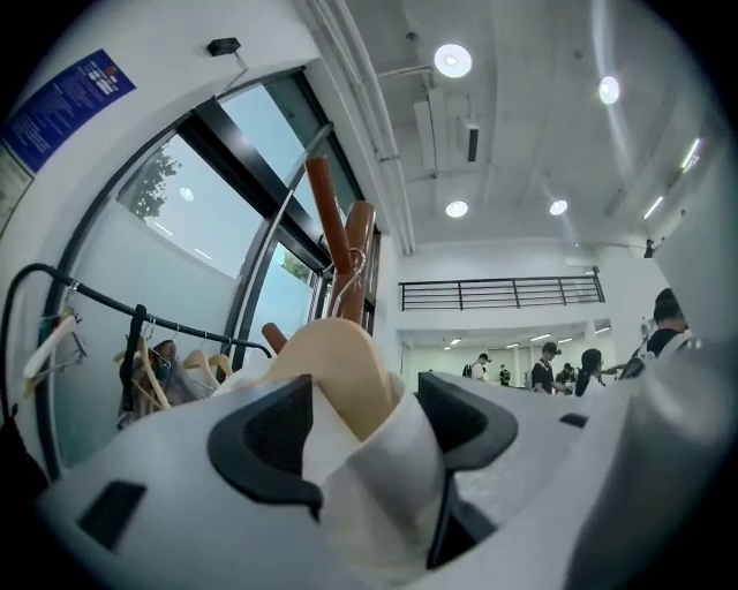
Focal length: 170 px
How far is the rack peg at (324,213) located from point (445,231)? Reply in plain English.
It's about 5.73 meters.
i need the depth for point (465,251)
Reply in plain English.
Depth: 4.78 meters.
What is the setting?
It is a large indoor room with white walls, a high ceiling and big windows.
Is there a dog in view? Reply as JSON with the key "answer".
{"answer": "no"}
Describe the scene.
A wide-angle view shows a bright, high-ceilinged room with large dark-framed windows and a clothes rail with hangers on the left. In the center, a wooden hanger holding a white garment is close to the gripper, with a brown wooden stand behind it. Several people are in the background on the right, below a railed upper level.
Give me the depth of the rack peg at (324,213). Reply in plain English.
Roughly 0.13 meters.
